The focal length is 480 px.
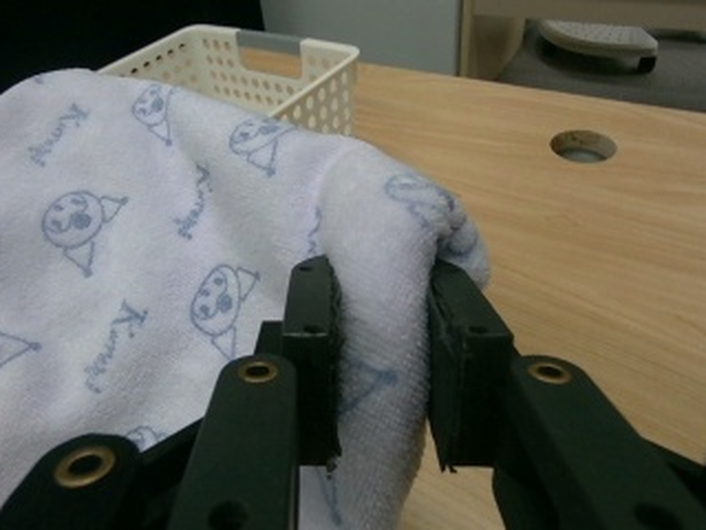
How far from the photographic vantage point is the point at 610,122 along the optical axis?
0.418 meters

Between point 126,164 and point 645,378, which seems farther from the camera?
point 645,378

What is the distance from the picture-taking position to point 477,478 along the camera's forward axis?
0.217 metres

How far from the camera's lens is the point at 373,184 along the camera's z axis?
0.104 meters

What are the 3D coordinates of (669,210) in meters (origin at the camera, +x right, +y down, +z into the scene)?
(0.214, -0.037, 0.333)

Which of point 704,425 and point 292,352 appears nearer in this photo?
point 292,352

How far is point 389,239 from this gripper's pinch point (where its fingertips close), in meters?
0.024

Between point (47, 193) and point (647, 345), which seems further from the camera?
point (647, 345)

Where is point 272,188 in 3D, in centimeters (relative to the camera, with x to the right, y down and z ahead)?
(-2.1, -2.0, 12.4)

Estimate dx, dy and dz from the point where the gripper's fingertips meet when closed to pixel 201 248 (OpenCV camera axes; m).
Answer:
(-0.047, -0.011, 0.022)

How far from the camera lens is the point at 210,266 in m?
0.131

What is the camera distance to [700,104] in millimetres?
1444

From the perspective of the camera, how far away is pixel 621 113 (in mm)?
425

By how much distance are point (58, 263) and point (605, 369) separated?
253mm

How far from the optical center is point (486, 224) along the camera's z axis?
0.342 m

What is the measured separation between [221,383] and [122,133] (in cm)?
13.1

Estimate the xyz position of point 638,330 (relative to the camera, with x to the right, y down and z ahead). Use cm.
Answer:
(15.6, 3.6, 26.8)

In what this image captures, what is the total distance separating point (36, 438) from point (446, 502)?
0.534 ft

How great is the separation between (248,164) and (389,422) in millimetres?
82

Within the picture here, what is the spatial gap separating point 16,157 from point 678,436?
297 millimetres

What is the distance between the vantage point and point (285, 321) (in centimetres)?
7.8

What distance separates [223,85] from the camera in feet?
1.586

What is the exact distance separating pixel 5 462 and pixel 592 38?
190.7 cm

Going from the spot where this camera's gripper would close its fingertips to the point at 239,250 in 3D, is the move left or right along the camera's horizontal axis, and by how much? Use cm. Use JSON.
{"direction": "left", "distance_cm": 3.4}

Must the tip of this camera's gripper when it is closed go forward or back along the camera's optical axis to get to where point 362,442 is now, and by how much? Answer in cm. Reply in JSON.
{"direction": "back", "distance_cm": 2.8}

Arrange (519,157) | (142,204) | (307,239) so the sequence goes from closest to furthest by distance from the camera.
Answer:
(307,239), (142,204), (519,157)

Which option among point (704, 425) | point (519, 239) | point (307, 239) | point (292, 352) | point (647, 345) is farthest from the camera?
point (519, 239)
